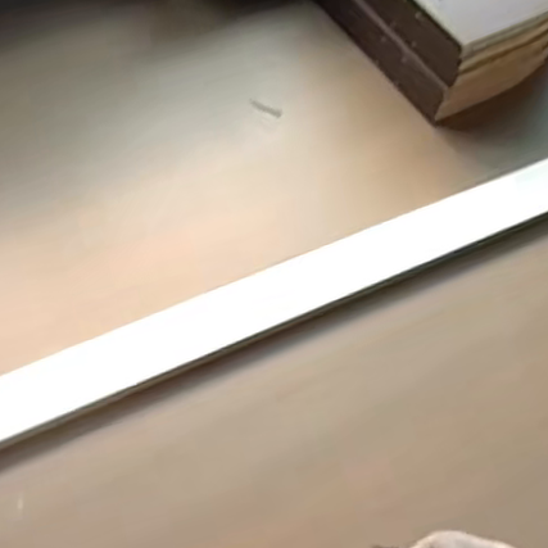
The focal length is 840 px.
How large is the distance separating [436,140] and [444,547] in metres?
0.466

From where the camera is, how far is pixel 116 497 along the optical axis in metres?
0.736

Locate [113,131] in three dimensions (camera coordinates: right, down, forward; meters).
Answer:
(-0.156, -0.137, 0.801)

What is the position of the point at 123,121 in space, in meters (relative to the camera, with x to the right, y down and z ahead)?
(-0.146, -0.147, 0.803)

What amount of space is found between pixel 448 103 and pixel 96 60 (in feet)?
1.151

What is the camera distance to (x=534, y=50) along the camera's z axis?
92.5 cm

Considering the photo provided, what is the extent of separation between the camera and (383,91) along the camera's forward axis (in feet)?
3.016

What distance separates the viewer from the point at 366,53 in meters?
0.943

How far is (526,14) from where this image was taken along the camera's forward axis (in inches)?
34.73

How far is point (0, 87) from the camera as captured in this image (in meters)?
0.781

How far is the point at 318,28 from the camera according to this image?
939 millimetres

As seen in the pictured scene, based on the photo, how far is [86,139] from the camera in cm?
79.7

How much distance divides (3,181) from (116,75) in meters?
0.150

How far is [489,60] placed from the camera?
2.832 feet

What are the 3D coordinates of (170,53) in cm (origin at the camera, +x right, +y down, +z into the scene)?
(-10.4, -21.5, 82.1)
